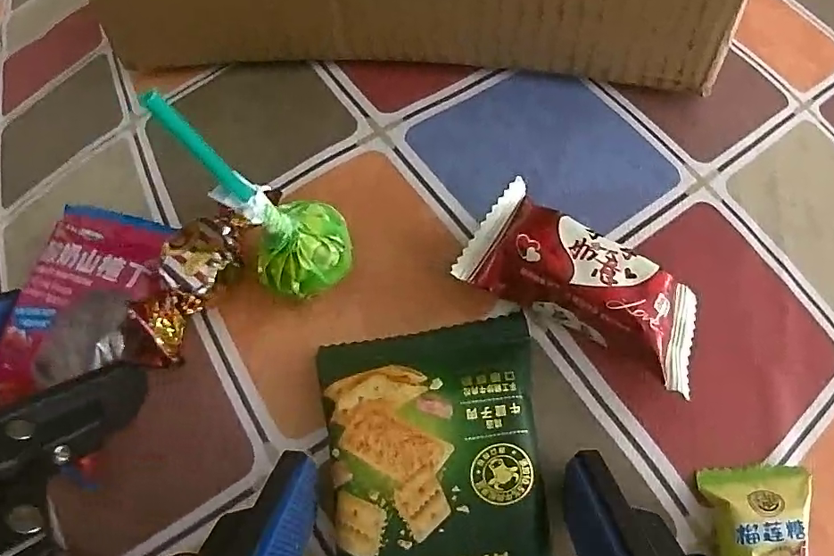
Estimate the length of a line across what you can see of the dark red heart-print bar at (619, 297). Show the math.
Physical size: about 6.3 cm
Endpoints: (479, 223), (696, 338)
Size in pixels = sqrt((696 - 479)^2 + (338 - 223)^2) = 246 px
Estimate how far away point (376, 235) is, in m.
0.153
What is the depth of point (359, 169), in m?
0.164
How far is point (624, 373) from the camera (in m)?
0.132
